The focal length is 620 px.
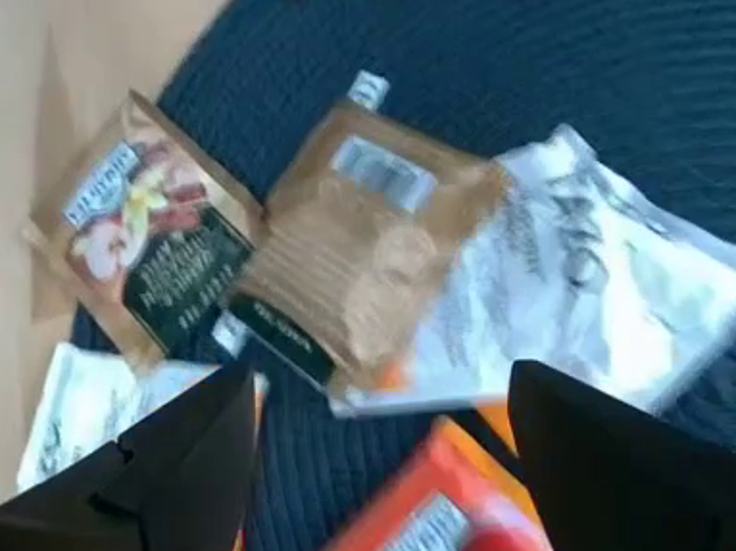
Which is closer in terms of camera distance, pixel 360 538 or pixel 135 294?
pixel 360 538

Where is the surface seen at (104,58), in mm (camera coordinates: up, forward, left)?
(80, 224, 97)

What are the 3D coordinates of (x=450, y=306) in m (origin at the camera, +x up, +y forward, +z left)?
(-0.008, 0.168, -0.022)

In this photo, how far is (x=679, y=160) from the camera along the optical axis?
173mm

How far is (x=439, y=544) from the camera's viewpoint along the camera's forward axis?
16.4 cm

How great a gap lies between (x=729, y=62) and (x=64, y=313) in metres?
0.217

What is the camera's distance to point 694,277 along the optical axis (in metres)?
0.160

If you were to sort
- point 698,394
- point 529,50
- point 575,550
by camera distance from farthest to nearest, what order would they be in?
point 529,50, point 698,394, point 575,550

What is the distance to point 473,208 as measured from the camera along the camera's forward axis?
171 millimetres

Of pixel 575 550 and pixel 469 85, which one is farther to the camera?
pixel 469 85

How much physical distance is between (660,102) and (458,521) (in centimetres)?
12.7

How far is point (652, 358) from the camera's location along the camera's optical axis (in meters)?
0.158

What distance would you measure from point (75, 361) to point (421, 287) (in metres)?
0.117

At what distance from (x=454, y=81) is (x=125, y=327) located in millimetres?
129

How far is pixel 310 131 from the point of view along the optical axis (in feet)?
0.653

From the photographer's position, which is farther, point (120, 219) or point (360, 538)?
point (120, 219)

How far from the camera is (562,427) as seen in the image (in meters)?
0.088

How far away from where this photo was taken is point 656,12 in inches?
7.16

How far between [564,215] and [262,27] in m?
0.120

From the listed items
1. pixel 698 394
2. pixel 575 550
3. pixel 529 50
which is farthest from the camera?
pixel 529 50

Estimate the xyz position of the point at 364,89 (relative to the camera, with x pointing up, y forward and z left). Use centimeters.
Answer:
(5.9, 19.8, 0.2)

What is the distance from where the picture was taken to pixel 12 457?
0.200 metres
